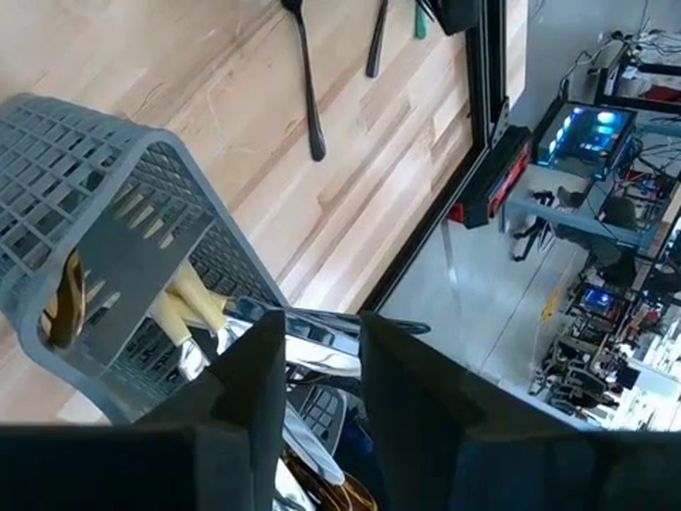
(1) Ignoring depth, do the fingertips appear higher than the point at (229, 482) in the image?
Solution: Yep.
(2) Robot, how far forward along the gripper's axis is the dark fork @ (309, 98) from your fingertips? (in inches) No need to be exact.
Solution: It's 14 in.
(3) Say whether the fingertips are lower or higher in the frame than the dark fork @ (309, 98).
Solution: The fingertips are lower in the frame.
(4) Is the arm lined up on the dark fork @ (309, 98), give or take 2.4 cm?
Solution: nope
